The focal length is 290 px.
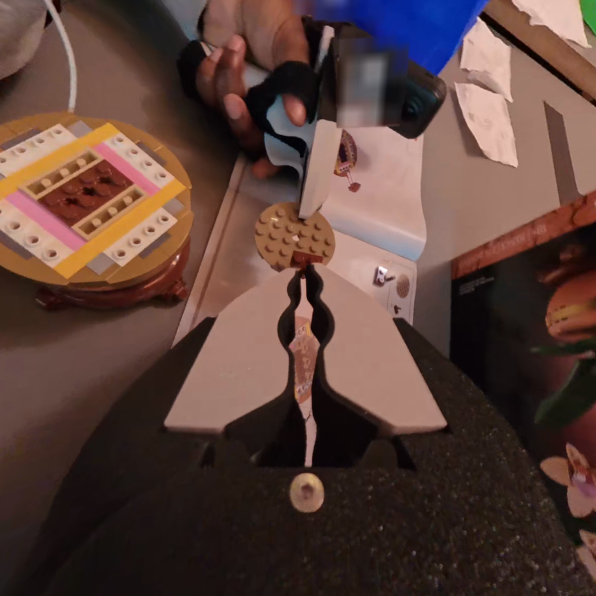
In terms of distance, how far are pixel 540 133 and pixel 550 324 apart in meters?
0.42

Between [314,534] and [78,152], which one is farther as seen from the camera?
[78,152]

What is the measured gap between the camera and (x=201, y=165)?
21.9 centimetres

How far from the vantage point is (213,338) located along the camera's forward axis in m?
0.09

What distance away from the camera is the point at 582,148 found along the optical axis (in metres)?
0.46

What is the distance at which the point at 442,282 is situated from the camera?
272mm

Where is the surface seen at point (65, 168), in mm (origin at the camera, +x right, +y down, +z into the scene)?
(-98, -55, 125)

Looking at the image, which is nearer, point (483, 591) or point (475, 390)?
point (483, 591)

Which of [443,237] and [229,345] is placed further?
[443,237]

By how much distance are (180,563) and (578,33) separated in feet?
2.79

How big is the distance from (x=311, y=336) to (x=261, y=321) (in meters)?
0.12

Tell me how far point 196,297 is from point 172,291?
0.064 feet

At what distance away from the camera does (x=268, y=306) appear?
0.327ft

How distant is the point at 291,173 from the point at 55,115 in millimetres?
153

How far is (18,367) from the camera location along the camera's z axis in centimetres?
15.3

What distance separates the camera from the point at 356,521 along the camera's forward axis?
0.05m

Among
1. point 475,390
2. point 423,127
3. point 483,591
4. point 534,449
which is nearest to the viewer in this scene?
point 483,591

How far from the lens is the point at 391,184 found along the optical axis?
278 mm

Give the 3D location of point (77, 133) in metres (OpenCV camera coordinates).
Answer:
(-0.099, -0.074, 0.132)

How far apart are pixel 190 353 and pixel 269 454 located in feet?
0.42

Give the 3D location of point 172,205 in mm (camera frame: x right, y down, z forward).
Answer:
(-59, -44, 138)

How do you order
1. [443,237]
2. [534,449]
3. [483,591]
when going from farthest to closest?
[443,237] → [534,449] → [483,591]

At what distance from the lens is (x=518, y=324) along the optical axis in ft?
0.66
